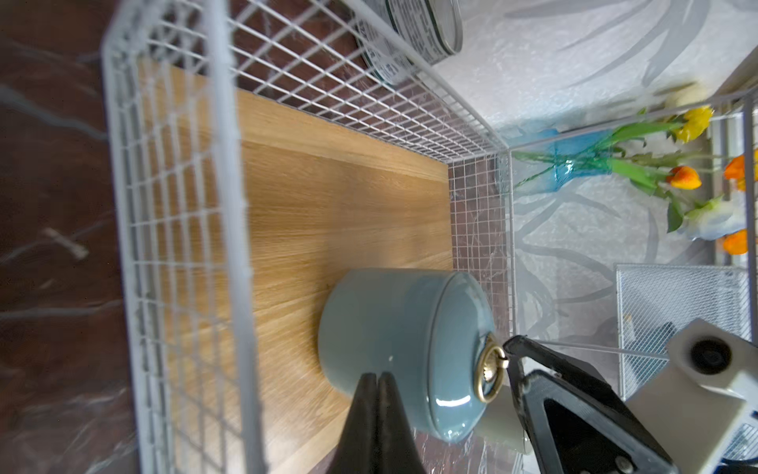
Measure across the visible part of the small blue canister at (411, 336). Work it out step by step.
Actual size: about 8.9 cm
Endpoints: (329, 296), (481, 370)
Size in the image = sqrt((481 - 329)^2 + (370 - 296)^2) = 169 px
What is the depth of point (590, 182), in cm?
63.0
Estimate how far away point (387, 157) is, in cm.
22.1
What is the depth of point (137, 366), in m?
0.100
